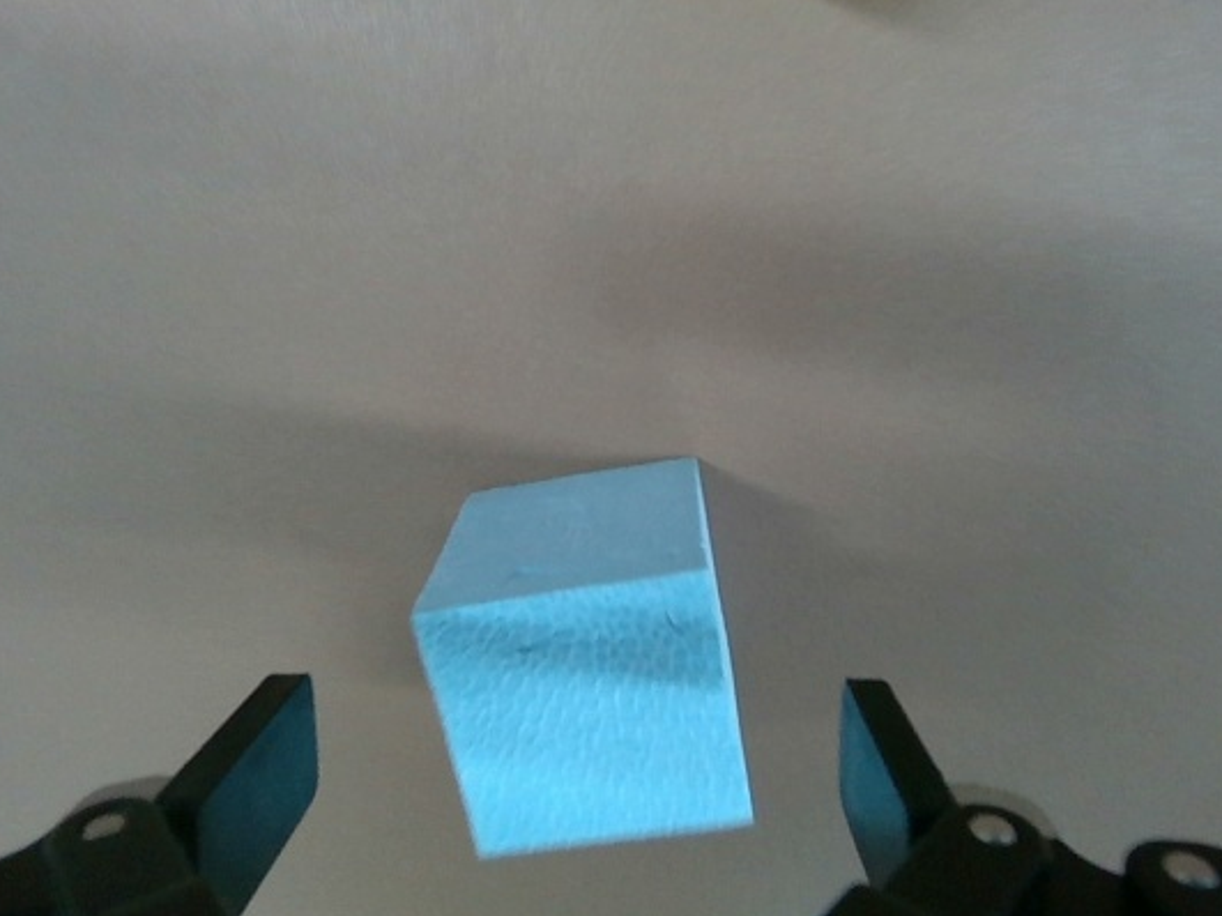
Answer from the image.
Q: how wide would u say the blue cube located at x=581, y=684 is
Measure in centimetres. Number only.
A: 6.0
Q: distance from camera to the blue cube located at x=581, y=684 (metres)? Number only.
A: 0.177
